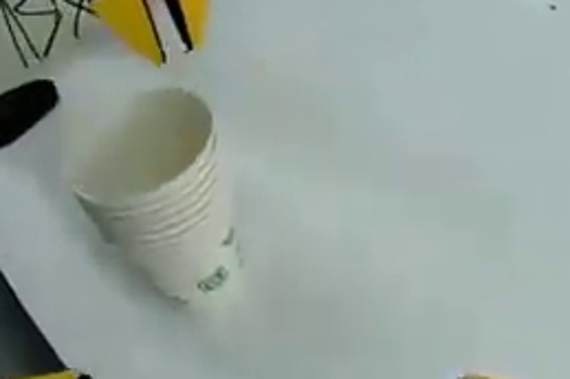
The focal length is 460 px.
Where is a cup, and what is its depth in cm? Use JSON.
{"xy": [146, 197], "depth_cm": 18.6}
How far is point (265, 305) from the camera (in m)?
0.27
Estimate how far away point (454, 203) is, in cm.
29.8
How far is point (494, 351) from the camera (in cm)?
21.9
